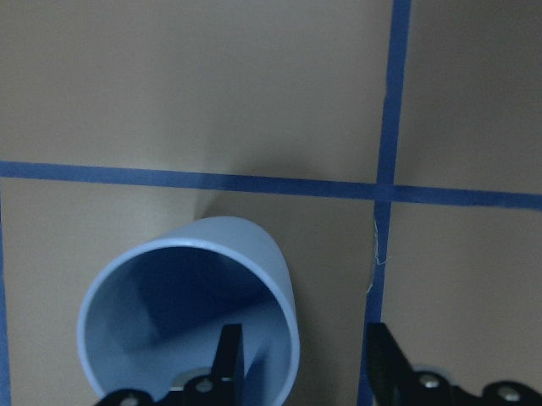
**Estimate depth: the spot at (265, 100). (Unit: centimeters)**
22.5 cm.

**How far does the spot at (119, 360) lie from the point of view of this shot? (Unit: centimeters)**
15.6 cm.

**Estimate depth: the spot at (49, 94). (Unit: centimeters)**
23.1 cm.

